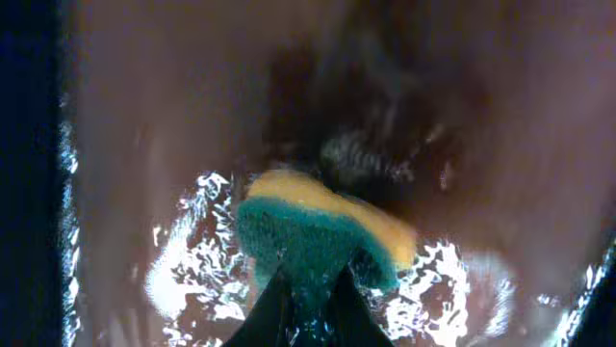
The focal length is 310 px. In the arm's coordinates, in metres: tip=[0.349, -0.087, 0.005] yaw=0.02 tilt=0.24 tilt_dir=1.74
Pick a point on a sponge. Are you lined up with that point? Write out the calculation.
Sponge: pixel (311, 230)
Spot straight below the gripper: (307, 284)
Gap right in the picture ≈ 0.001 m
Gap up in the picture ≈ 0.020 m
Picture right, in the arm's axes = (cos(yaw), sin(yaw)) = (cos(0.02), sin(0.02)) = (1.000, 0.020)
Picture up, in the arm's axes = (-sin(yaw), cos(yaw)) = (-0.020, 1.000)
Move = gap right × picture right + gap up × picture up = 0.001 × (1.000, 0.020) + 0.020 × (-0.020, 1.000) = (0.001, 0.020) m
Goal = tip + move = (0.349, -0.087) + (0.001, 0.020) = (0.350, -0.067) m
Length of the move = √(0.001² + 0.020²) = 0.02002 m
Lined up (within 0.02 m)? 0.02002 ≥ 0.02, so no
